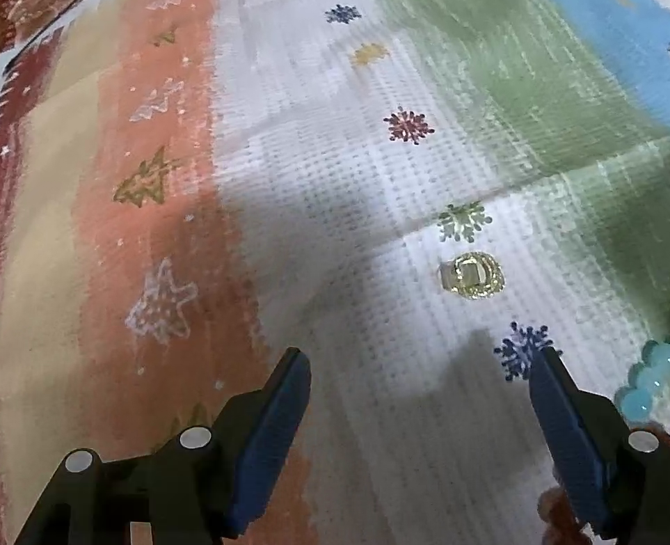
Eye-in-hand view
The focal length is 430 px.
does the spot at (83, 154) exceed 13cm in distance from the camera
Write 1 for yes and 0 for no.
1
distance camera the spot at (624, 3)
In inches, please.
about 8.1in
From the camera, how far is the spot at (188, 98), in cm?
about 22.9cm
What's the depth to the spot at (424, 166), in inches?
about 7.0in
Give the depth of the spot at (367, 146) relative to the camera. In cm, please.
about 18.7cm
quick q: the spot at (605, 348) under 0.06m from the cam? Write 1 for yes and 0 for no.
0
